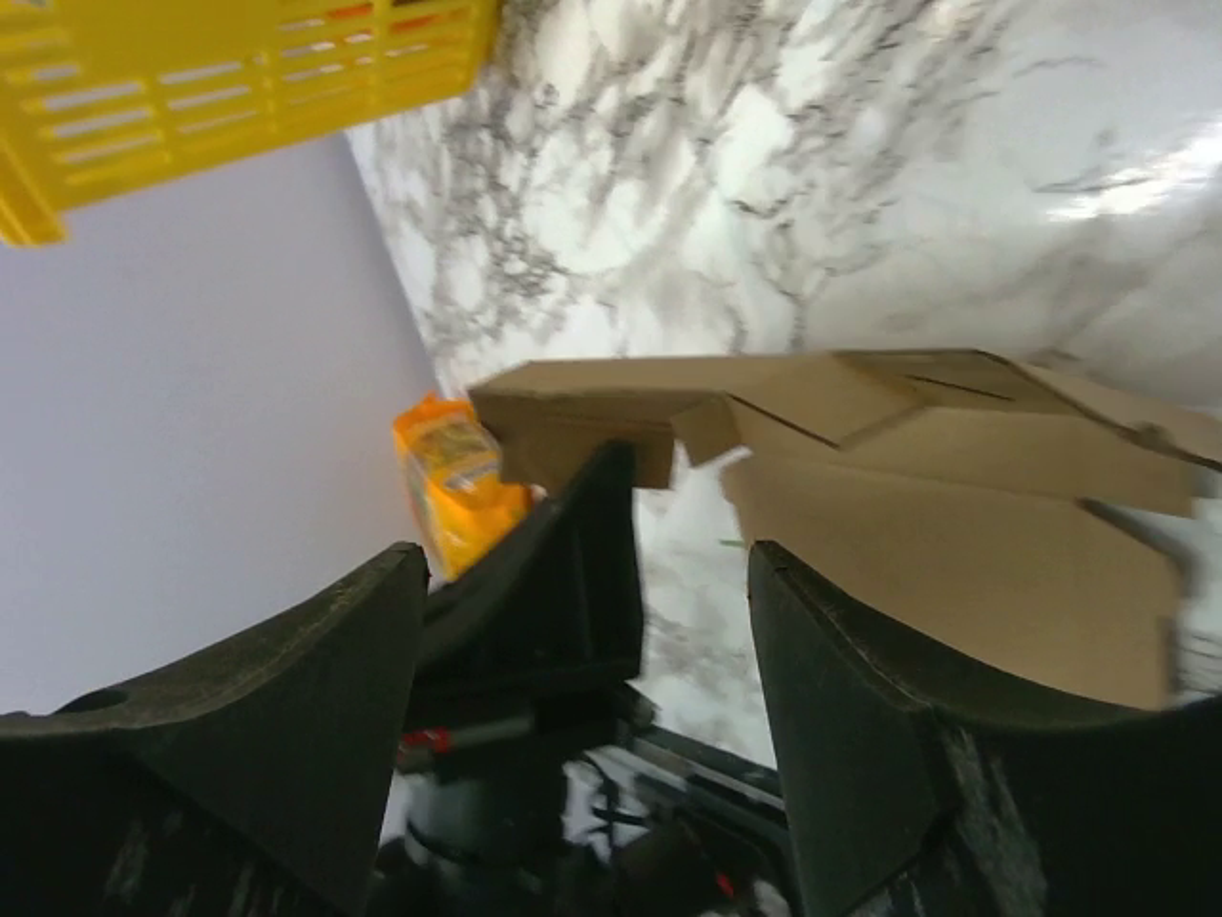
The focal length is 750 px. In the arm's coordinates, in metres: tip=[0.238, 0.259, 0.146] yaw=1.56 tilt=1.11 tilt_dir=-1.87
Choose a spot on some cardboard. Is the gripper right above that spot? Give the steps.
Cardboard: at (969, 491)
Where the gripper would land: (1014, 406)
Offset right in the image ≈ 0.002 m
Offset up in the image ≈ -0.023 m
Image right, in the arm's axes = (cos(yaw), sin(yaw)) = (cos(1.56), sin(1.56)) = (0.011, 1.000)
Image up, in the arm's axes = (-sin(yaw), cos(yaw)) = (-1.000, 0.011)
Move = offset right * image right + offset up * image up = 0.002 * (0.011, 1.000) + (-0.023) * (-1.000, 0.011) = (0.023, 0.002) m
New position = tip + move = (0.238, 0.259) + (0.023, 0.002) = (0.261, 0.261) m
Length of the move = sqrt(0.023^2 + 0.002^2) = 0.023 m
Lined up (within 0.02 m)? 0.023 >= 0.02, so no
